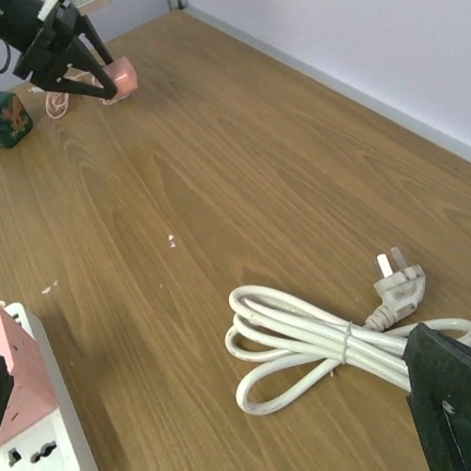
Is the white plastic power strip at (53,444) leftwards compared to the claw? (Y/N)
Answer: Y.
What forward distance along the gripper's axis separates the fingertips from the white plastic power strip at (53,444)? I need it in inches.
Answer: Approx. 4.2 inches.
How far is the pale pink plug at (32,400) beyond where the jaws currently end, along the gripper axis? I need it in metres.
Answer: Approx. 0.113 metres.
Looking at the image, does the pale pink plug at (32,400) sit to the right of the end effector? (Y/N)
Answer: N.
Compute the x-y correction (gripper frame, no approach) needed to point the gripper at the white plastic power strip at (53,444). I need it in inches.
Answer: 3.8 inches to the left and 7.2 inches down.
